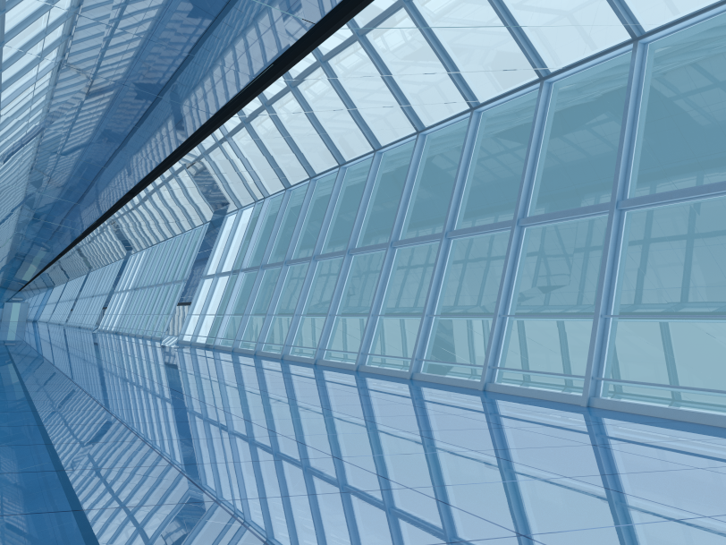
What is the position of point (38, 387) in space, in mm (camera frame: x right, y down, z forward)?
(-3728, 1261, 9362)

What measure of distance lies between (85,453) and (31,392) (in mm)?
4177

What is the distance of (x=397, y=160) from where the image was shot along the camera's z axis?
4094 centimetres

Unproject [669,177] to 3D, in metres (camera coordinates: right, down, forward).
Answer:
(20.32, -6.20, 50.70)

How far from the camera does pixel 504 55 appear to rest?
31.0ft

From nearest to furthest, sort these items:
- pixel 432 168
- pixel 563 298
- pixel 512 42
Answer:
pixel 512 42 → pixel 432 168 → pixel 563 298

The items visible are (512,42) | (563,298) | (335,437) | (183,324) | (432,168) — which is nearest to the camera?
(335,437)

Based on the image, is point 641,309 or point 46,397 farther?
point 641,309

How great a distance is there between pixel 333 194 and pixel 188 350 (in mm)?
6236

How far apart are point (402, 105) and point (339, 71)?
3084 mm

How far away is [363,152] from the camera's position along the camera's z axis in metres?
16.9

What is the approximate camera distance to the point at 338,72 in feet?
29.7

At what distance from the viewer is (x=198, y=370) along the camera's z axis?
13157mm

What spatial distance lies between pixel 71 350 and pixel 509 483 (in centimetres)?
1709

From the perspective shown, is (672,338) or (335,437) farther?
(672,338)

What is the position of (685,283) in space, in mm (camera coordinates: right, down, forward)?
(20375, 503, 50174)

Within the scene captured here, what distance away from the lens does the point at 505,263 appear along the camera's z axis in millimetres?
11046

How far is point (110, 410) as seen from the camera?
24.1 ft

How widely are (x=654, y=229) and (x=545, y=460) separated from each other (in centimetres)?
4778

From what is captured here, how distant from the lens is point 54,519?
3.48 m

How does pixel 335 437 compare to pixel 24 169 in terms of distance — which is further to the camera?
pixel 24 169

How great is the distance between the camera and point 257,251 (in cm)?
4065

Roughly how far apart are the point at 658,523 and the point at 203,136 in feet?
32.7
